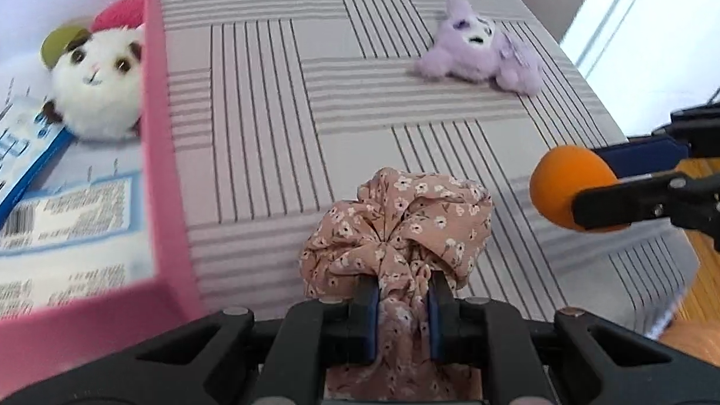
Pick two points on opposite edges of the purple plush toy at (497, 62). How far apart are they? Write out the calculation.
True span ≈ 10.0 cm
Edges: (436, 34), (542, 84)
Span in pixels = √((542 − 436)² + (84 − 34)²) = 117 px
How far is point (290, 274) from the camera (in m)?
0.23
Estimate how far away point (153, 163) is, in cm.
14.4
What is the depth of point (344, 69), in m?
0.34
